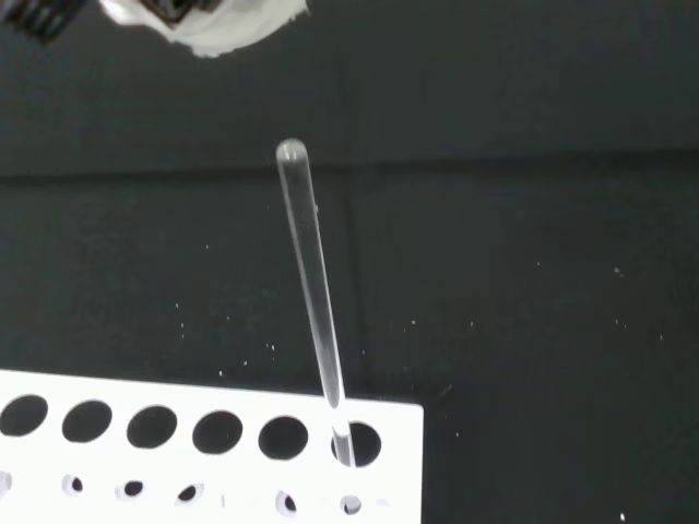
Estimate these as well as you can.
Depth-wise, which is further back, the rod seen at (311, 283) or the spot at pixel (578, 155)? The spot at pixel (578, 155)
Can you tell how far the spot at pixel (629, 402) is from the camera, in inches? About 15.7 inches
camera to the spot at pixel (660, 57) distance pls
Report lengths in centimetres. About 61.4 centimetres
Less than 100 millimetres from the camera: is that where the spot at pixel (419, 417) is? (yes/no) No
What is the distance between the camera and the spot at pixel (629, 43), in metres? About 0.627 metres
